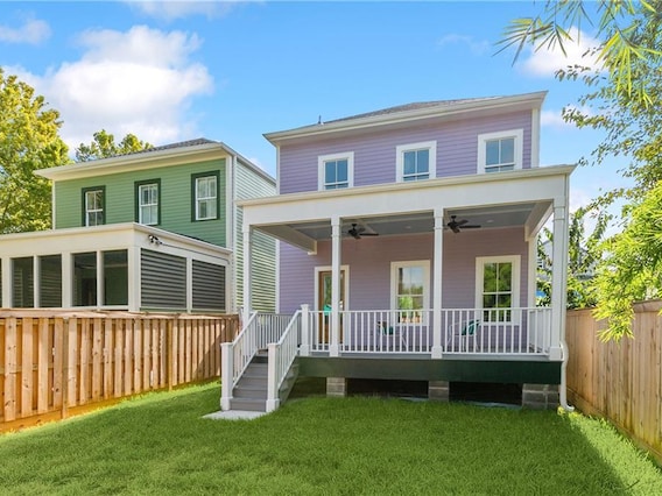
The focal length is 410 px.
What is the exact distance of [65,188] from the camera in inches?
516

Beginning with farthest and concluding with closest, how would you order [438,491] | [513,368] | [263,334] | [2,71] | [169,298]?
[2,71] → [169,298] → [263,334] → [513,368] → [438,491]

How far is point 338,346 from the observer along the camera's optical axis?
7.02m

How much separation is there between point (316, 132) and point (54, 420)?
24.9 feet

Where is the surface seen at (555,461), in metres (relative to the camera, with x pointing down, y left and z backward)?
(2.09, -2.19, -4.04)

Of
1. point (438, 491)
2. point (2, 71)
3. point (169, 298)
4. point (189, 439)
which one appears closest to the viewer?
point (438, 491)

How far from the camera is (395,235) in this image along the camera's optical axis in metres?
9.45

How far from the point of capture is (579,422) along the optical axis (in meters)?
5.42

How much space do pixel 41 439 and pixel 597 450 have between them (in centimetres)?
623

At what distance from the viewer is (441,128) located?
9.20 m

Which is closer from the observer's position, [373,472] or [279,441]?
[373,472]

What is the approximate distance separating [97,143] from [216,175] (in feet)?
42.7

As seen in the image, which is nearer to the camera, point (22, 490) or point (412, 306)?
point (22, 490)

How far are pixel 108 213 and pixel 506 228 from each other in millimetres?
11455

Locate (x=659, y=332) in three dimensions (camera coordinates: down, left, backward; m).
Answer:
(0.82, -3.18, -4.04)

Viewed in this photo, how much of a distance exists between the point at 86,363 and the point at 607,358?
7.48 m

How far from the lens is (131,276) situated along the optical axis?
890cm

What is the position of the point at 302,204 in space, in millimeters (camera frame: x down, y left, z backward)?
(-805, 531, -7427)

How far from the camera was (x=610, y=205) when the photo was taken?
33.3 ft

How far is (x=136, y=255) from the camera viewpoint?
896 centimetres

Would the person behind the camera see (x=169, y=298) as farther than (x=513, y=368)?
Yes

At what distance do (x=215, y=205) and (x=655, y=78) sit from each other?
10.5 metres

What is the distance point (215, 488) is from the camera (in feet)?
11.3
